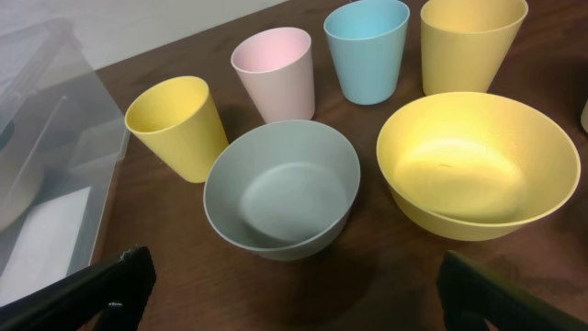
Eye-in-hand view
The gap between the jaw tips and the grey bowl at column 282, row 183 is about 18 centimetres.
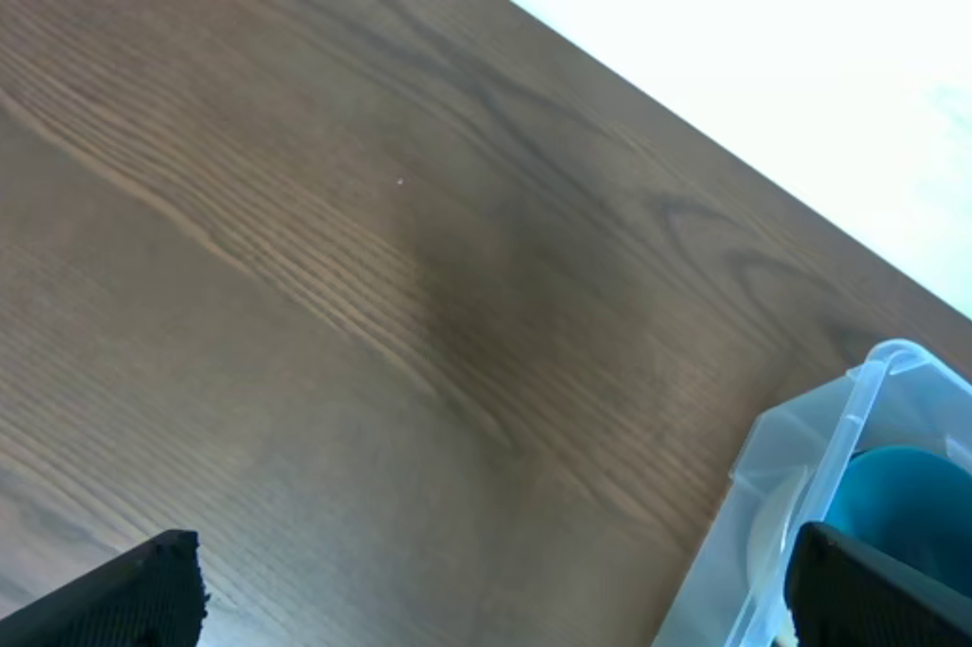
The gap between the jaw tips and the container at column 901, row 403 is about 42 centimetres.
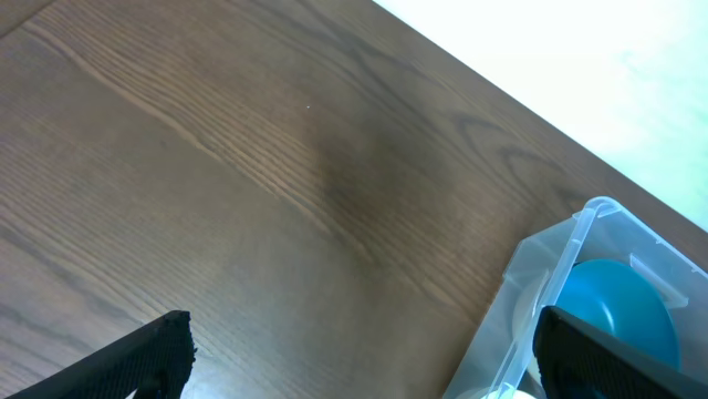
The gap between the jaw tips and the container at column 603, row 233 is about 42 centimetres.
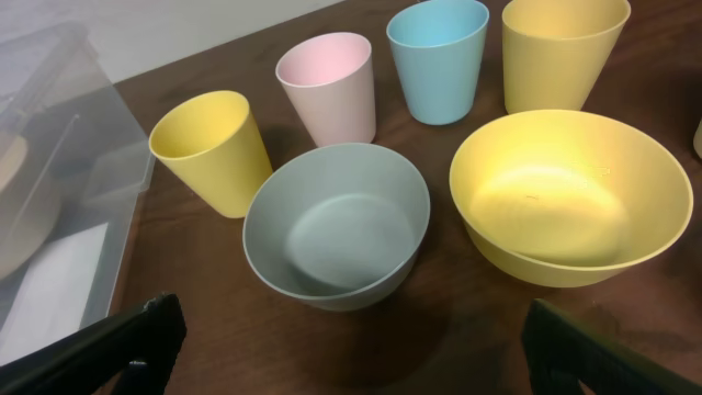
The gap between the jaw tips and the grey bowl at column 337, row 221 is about 18 centimetres.
